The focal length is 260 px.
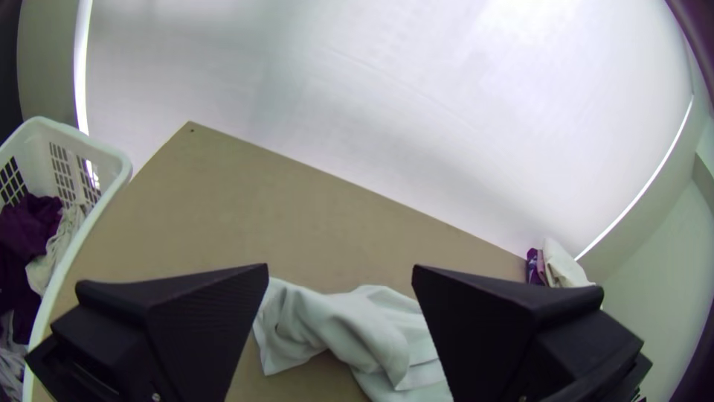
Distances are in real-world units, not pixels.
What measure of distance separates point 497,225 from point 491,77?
16.52 inches

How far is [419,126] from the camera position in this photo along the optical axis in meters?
0.445

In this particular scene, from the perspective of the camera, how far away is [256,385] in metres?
0.199

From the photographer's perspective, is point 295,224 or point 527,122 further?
point 527,122

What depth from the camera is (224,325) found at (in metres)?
0.070

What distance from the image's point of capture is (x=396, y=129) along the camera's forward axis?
45.3cm

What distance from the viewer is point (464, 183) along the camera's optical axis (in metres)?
0.527

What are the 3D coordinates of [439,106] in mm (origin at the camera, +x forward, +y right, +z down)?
(415, 182, -179)

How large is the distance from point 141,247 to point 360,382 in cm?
29.3

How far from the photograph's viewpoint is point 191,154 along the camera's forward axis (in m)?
0.359

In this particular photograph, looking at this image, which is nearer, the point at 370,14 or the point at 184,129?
the point at 370,14

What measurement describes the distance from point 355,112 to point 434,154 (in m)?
0.181

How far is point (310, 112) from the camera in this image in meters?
0.435

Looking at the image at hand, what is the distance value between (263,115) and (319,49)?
0.159 m

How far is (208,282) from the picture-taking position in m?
0.065

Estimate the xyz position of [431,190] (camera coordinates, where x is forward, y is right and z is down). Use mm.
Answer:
(545, 204, -33)

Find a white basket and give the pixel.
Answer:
[109, 165]

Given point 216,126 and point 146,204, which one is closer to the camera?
point 146,204
